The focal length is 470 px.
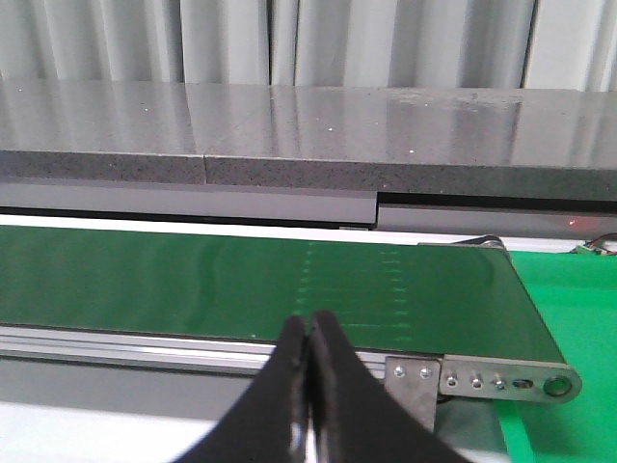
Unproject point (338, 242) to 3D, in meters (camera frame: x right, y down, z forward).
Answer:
(0.031, 0.020, 0.435)

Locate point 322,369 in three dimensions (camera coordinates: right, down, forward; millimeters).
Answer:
(3, 27, 87)

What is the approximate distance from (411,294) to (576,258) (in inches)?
9.20

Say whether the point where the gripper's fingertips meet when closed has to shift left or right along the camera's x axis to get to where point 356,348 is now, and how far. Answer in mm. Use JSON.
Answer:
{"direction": "right", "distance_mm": 29}

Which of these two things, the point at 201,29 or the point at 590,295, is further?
the point at 201,29

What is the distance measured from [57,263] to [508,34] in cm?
106.5

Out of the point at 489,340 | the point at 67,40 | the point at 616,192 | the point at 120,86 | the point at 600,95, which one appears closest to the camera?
the point at 489,340

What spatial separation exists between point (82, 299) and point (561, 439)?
0.347 m

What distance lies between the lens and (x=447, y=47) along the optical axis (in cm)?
111.8

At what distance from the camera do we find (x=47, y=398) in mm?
357

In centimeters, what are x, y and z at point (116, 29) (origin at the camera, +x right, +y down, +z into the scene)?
(-47.1, -47.5, 119.3)

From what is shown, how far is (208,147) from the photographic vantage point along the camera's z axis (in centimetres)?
64.1

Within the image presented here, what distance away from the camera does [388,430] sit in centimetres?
6.7

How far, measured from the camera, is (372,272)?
0.387 meters

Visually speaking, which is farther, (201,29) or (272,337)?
(201,29)

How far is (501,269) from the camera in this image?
392 mm

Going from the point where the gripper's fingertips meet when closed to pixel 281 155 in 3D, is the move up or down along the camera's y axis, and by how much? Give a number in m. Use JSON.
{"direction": "up", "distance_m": 0.114}

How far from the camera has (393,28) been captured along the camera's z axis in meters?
1.097

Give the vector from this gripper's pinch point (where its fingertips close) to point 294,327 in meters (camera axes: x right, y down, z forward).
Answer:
(-0.005, -0.008, -0.012)

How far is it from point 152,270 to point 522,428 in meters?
0.289

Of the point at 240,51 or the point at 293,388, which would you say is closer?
the point at 293,388

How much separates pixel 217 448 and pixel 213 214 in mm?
588

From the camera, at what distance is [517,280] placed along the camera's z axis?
1.240 ft

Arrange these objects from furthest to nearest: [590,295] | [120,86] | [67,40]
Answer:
[67,40]
[120,86]
[590,295]

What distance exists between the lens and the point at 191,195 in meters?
0.630

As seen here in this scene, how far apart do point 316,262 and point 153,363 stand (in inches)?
5.89

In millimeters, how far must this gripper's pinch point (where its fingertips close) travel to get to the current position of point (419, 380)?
208
